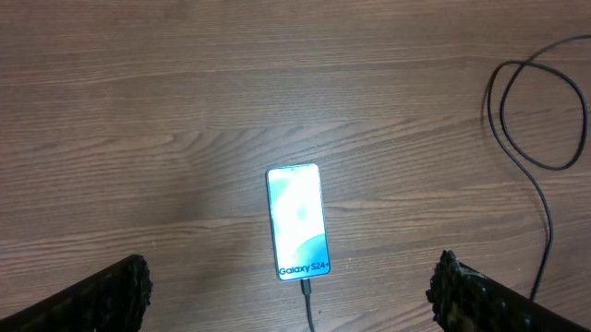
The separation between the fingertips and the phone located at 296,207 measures 13.1 inches.
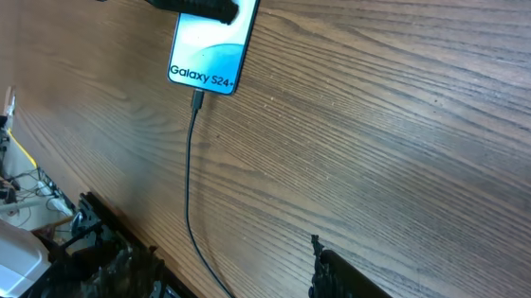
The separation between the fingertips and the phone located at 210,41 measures 11.9 inches.
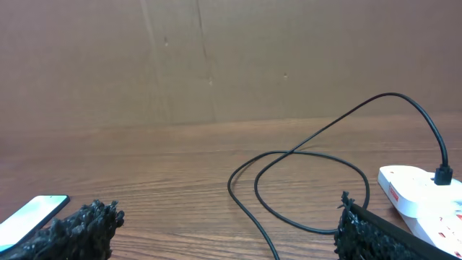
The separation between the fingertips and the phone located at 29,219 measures 17.6 inches.
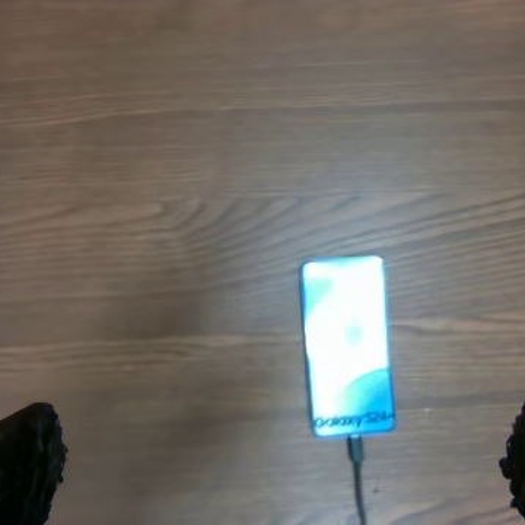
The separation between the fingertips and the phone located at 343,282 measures 13.5 inches.
